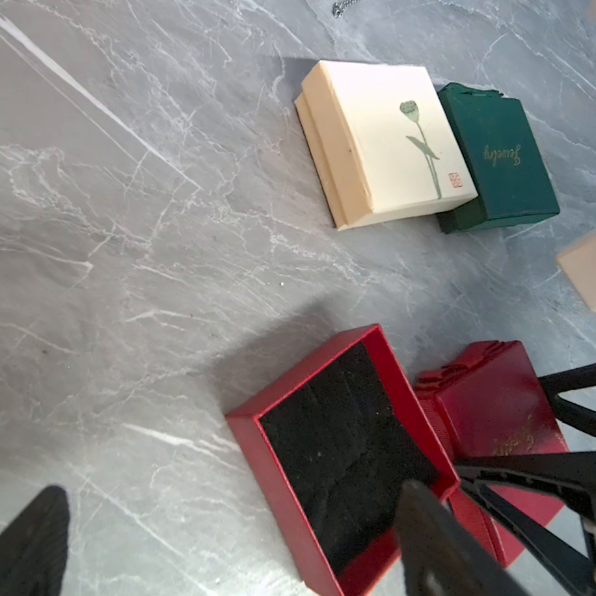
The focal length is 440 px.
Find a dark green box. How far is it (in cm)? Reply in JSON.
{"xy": [490, 127], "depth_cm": 29.8}
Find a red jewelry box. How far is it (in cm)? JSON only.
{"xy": [486, 406], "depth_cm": 24.4}
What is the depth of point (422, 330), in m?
0.27
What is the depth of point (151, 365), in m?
0.20
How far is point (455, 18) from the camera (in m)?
0.39
